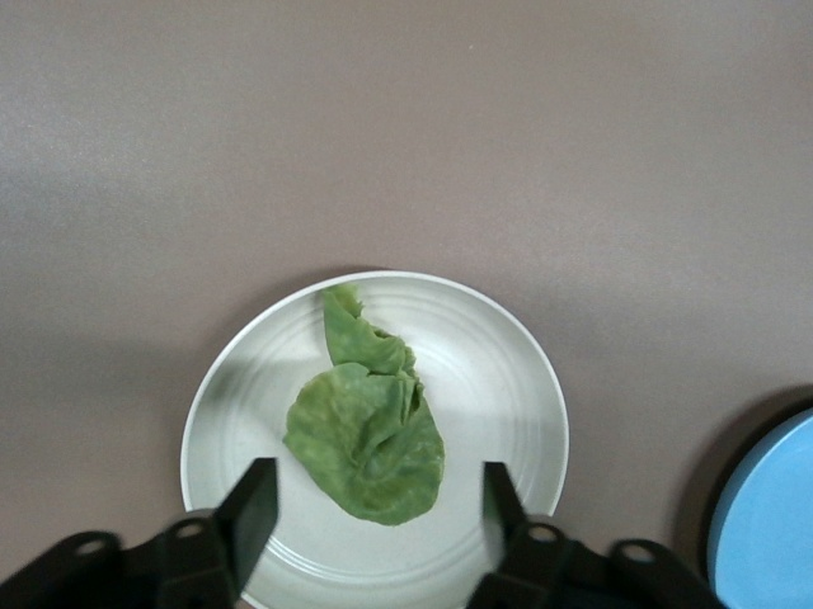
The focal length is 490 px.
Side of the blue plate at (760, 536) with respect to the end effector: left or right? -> right
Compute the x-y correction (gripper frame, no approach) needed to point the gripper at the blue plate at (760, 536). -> 238 mm to the right / 98 mm down
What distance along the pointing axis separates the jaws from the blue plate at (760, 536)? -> 146 mm
